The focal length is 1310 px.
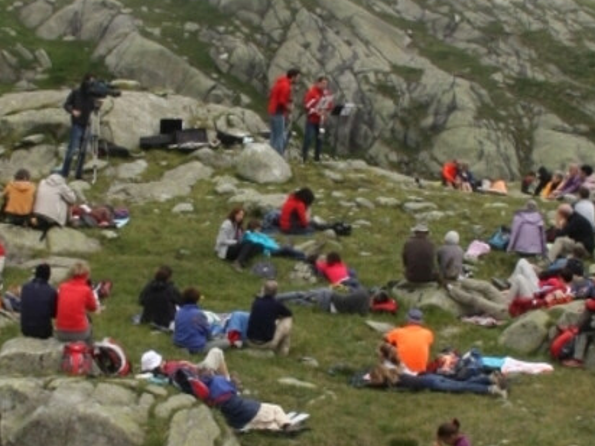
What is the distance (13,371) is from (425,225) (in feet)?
58.9

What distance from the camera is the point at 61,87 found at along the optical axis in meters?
71.7

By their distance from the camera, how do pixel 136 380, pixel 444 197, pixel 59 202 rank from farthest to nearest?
pixel 444 197, pixel 59 202, pixel 136 380

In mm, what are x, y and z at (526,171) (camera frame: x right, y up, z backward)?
(12538, 2840, -71410)

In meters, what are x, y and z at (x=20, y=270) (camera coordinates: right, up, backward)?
(-7.49, -1.30, -35.79)

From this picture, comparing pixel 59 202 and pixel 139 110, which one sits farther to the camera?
pixel 139 110

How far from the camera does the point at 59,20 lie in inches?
3103

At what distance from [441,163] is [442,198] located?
24.0 metres

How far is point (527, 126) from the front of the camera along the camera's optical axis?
74451mm

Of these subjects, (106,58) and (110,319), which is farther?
(106,58)

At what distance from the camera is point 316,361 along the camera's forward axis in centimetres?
3078

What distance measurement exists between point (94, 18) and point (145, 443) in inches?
2253

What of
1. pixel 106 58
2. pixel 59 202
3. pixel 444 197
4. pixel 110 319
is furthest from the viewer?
pixel 106 58

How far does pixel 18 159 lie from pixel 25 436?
80.6ft

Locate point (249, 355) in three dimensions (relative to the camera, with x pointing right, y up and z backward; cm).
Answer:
(-112, -310, -3049)

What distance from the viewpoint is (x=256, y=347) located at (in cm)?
3108

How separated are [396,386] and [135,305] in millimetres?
7982

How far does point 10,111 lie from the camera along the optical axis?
52.0m

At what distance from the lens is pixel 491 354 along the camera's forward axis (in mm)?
31744

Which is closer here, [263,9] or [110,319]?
[110,319]

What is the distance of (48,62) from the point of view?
246ft

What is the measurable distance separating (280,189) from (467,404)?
60.9ft

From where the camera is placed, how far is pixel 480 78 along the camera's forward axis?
77341 mm
